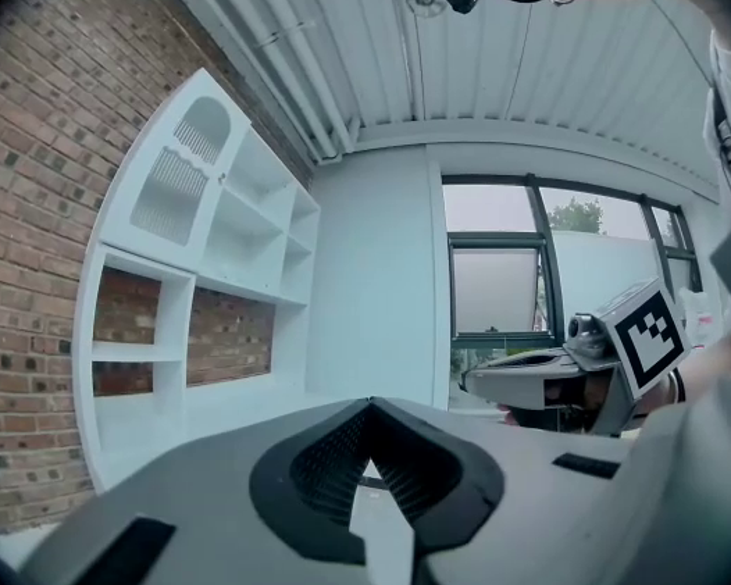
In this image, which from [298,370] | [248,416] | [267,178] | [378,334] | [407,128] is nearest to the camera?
[248,416]

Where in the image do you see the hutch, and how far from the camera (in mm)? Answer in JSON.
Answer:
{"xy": [204, 245], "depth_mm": 563}

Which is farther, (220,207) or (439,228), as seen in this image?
(439,228)

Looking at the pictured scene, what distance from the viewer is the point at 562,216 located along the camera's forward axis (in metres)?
1.502

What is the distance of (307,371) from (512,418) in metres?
1.455

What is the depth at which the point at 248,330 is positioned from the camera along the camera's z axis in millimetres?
1147

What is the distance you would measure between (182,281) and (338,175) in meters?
1.574

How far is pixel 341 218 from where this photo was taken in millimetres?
1608

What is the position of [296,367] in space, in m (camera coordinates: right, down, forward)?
(-0.410, 0.446, 1.178)

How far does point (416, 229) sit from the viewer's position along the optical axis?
145.8cm

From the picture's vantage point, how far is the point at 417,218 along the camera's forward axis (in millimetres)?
1473

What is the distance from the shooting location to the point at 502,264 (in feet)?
5.306

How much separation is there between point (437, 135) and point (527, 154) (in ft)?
2.902

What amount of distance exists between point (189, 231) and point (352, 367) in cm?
117.9

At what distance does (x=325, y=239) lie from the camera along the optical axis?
1.599m

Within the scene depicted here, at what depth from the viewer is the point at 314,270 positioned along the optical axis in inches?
61.59

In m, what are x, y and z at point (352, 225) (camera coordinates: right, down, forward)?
(-0.103, -0.516, 1.574)
